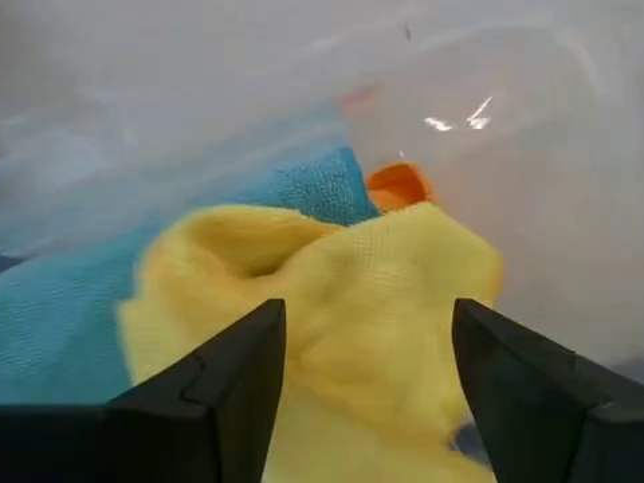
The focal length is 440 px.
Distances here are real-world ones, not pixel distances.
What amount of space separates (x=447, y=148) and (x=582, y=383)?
219mm

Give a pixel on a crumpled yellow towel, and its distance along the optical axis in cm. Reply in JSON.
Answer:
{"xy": [346, 334], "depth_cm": 13.8}

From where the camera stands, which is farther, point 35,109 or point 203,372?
point 35,109

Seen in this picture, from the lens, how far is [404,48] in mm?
254

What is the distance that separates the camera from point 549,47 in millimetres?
260

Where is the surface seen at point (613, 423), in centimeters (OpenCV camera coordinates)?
(3.7, 2.3, 5.3)

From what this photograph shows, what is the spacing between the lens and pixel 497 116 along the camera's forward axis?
0.263 meters

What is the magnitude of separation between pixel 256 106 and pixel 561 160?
0.630 feet

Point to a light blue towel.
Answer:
(23, 315)

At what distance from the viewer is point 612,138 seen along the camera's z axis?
27.0cm

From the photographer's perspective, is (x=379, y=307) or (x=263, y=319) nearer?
(x=263, y=319)

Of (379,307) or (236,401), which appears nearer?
(236,401)

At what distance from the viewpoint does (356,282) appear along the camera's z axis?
14.0 centimetres

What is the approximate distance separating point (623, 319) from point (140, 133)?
1.092 feet

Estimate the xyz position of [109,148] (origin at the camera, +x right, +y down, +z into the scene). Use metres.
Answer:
(-0.121, -0.053, 0.250)

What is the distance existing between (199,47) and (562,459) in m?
0.254

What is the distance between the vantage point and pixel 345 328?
13.9 cm

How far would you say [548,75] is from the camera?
262 millimetres

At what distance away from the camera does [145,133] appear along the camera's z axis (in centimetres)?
25.1
